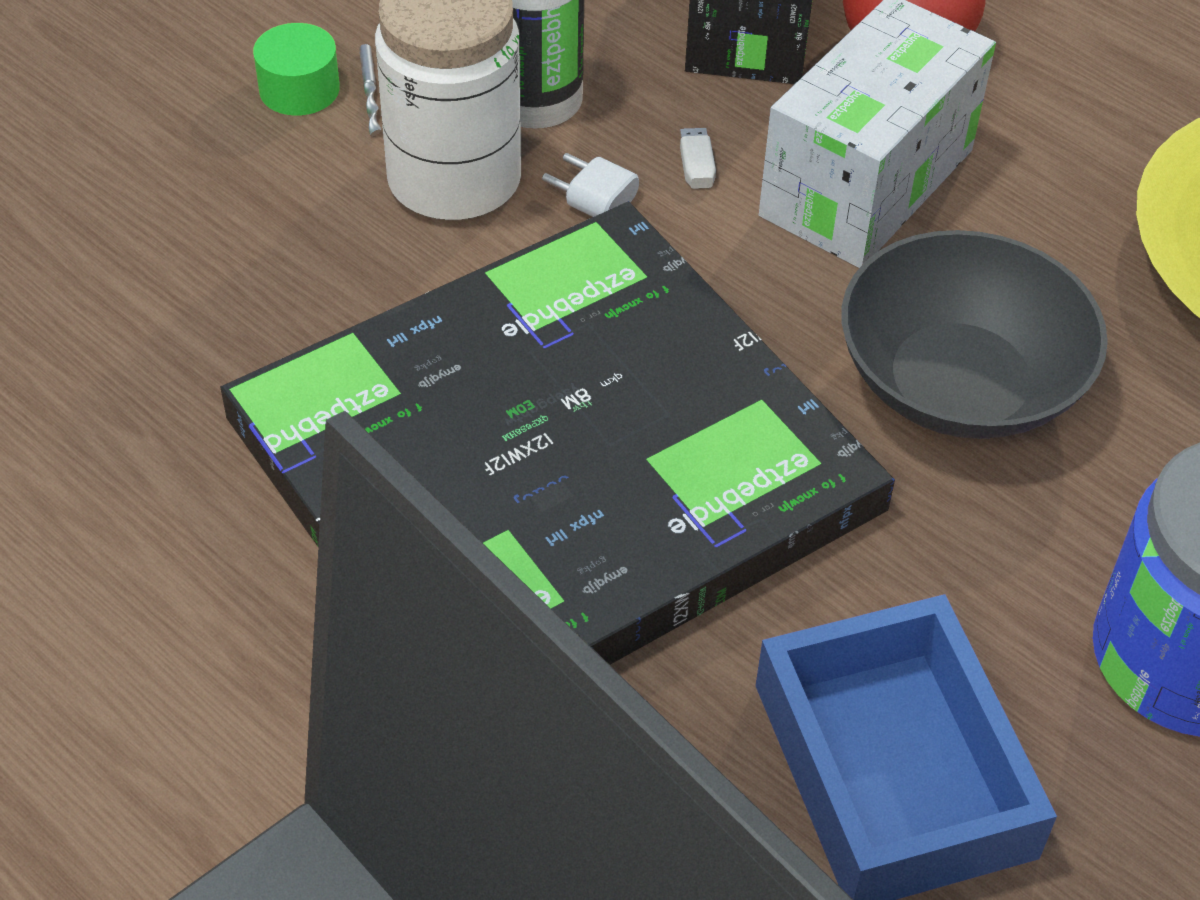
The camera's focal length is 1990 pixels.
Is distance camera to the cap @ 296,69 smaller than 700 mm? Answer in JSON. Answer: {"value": false}
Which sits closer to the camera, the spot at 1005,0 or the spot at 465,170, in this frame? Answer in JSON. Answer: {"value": "spot at 465,170"}
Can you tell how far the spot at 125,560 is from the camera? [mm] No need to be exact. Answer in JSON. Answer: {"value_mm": 894}
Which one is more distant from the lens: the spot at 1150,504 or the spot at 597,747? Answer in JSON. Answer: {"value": "spot at 1150,504"}
